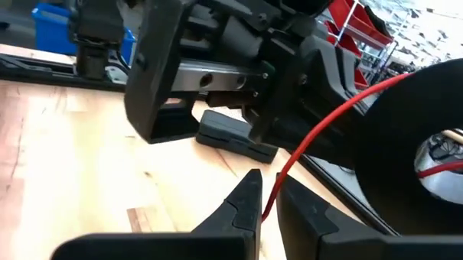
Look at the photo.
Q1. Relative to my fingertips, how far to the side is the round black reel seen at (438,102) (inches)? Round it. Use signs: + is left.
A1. -2

